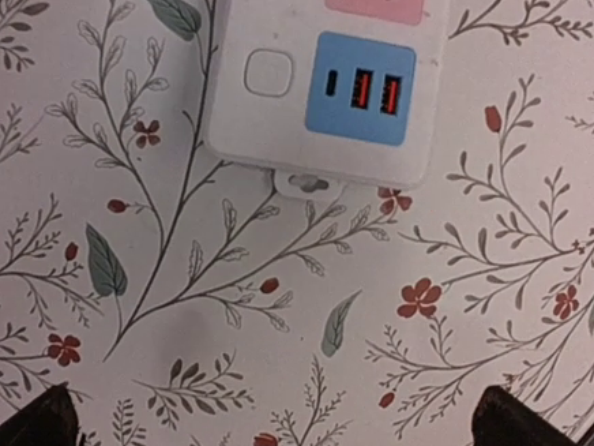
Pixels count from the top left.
Question: Which way should the end effector shift to line up with the power strip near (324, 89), left or right? Reply in plain English.
Answer: Right, no doubt.

Question: How far in front of the end effector tip, along its axis, is the power strip? Reply in plain English.
Answer: 9 cm or so.

Question: in the cam frame, jaws up or down toward the power strip
Reply in plain English.
Answer: Up, in the camera frame.

